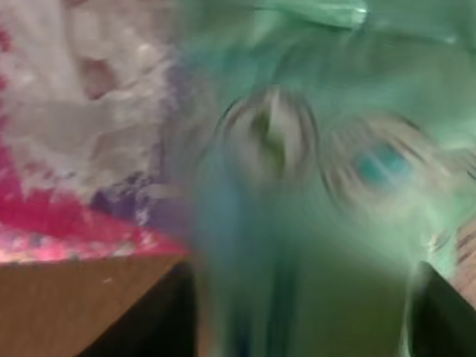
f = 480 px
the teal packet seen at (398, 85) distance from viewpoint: 12.3 cm
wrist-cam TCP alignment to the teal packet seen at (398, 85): 2.6 cm right / 2.6 cm up
